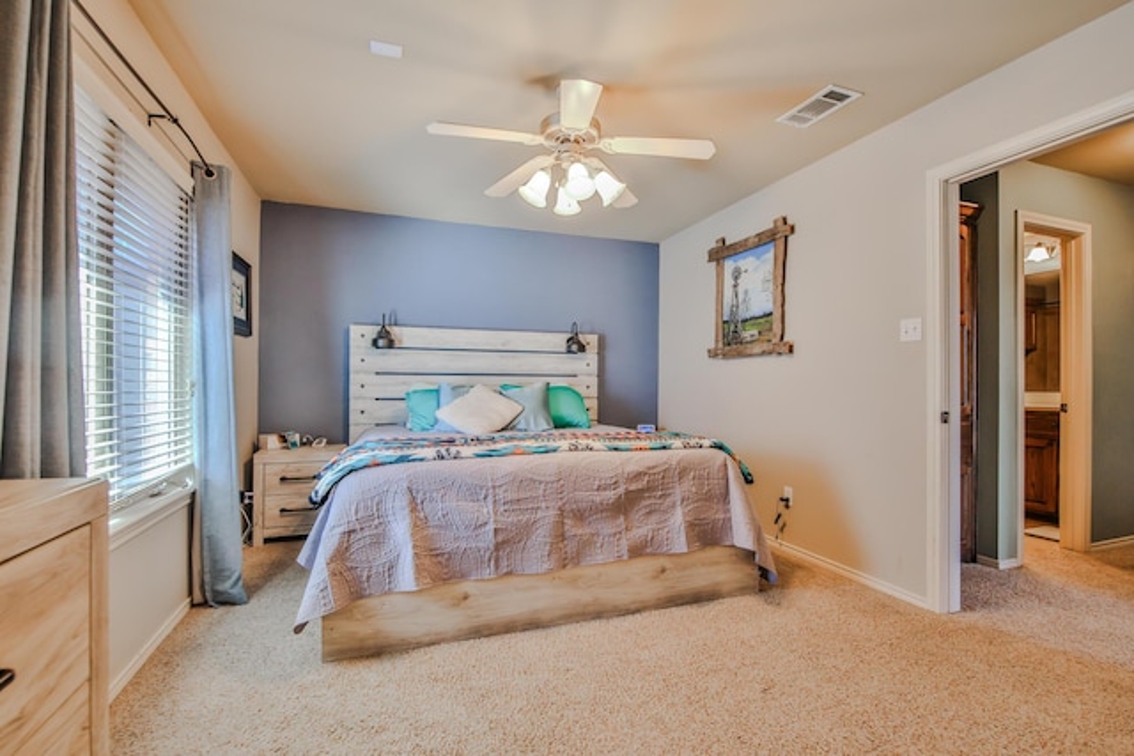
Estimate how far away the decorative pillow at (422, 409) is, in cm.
363.1
